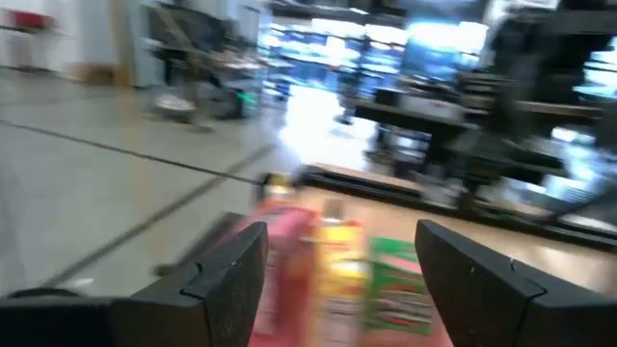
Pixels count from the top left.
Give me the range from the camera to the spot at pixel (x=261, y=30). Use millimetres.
roughly 4725 mm
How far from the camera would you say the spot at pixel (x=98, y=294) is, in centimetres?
roughly 136.9 cm
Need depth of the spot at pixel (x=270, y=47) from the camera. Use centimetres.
roughly 475.3 cm
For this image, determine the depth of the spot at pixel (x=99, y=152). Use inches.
roughly 112.1 in
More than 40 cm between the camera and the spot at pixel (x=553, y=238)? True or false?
true
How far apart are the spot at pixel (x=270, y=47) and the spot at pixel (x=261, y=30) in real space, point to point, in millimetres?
roughly 287 mm
